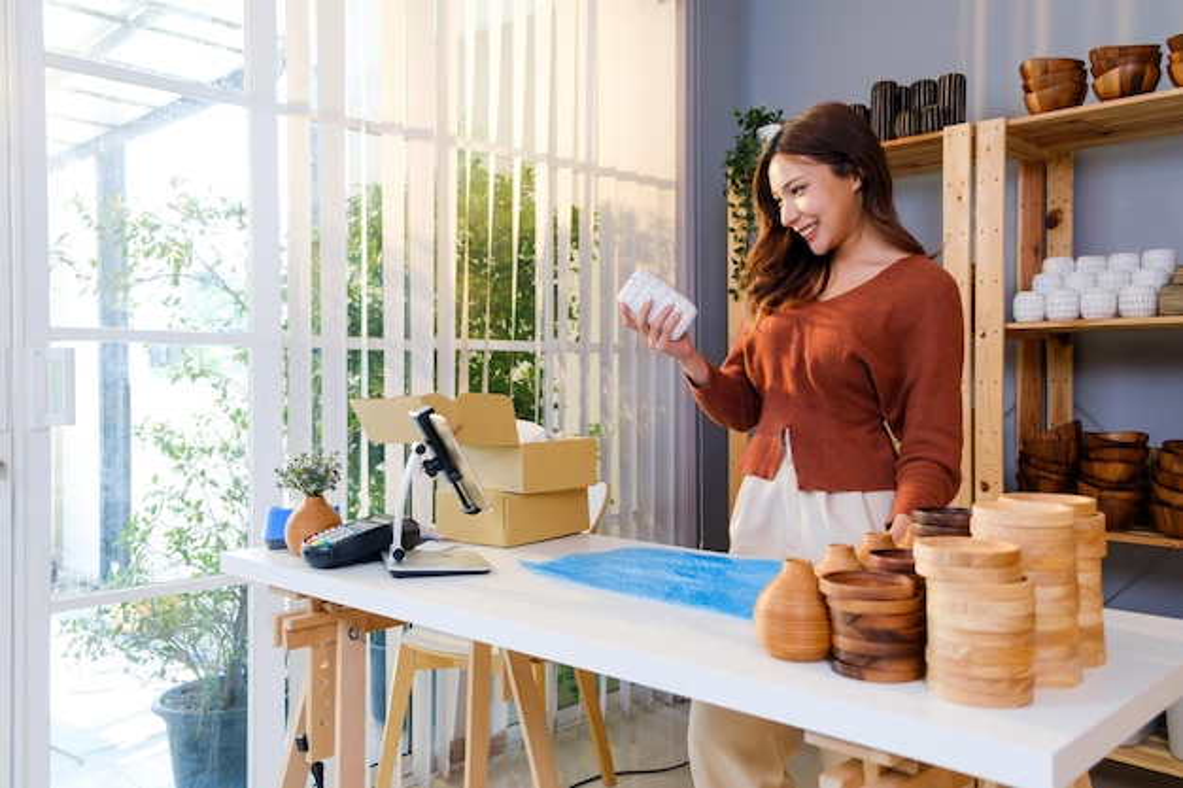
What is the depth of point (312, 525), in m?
1.823
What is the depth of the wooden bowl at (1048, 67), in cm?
272.9
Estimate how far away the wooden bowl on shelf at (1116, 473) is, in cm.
263.5
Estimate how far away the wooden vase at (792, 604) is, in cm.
112.4
